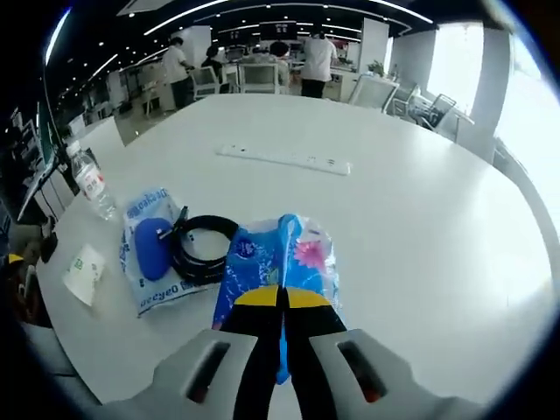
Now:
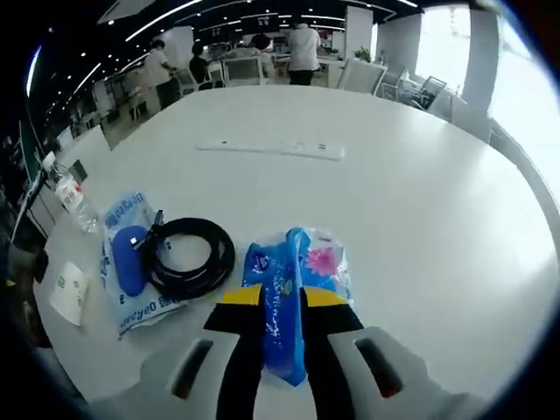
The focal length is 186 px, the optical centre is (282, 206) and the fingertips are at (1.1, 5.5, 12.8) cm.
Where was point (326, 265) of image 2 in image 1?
[314, 257]
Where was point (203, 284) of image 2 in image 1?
[222, 272]
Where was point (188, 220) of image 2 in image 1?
[211, 217]
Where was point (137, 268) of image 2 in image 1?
[160, 255]
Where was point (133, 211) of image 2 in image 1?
[156, 204]
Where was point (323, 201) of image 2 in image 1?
[328, 211]
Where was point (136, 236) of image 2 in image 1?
[162, 227]
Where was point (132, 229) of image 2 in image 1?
[155, 221]
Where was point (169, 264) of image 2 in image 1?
[192, 253]
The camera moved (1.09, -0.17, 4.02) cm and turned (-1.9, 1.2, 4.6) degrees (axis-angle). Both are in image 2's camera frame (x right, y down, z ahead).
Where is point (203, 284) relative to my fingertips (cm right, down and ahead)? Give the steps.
Same point in image 1: (222, 272)
Lens distortion: too large to triangulate
Estimated depth ≈ 15.7 cm
Right of the camera ≈ -7.7 cm
Down from the camera ≈ 7.6 cm
From the fingertips = (right, down, depth) - fingertips = (-7.7, 7.6, 15.7) - (1.1, 5.5, 12.8) = (-8.8, 2.1, 2.9) cm
Between the fingers? no
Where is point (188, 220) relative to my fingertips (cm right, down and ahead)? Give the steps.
Same point in image 1: (211, 217)
Lens distortion: too large to triangulate
Estimated depth ≈ 20.8 cm
Right of the camera ≈ -11.6 cm
Down from the camera ≈ 1.6 cm
From the fingertips = (right, down, depth) - fingertips = (-11.6, 1.6, 20.8) - (1.1, 5.5, 12.8) = (-12.7, -3.9, 8.0) cm
Between the fingers? no
